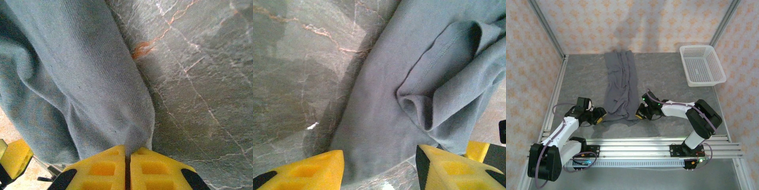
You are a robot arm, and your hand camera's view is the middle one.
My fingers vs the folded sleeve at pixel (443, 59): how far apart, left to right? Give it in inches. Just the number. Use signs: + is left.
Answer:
-2.5
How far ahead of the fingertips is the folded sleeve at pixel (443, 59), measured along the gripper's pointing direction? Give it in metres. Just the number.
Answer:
0.088
